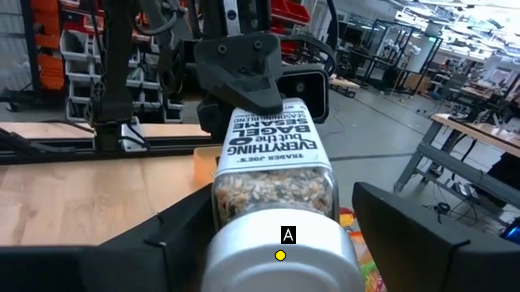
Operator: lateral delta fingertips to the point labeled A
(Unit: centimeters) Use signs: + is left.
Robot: 0.6
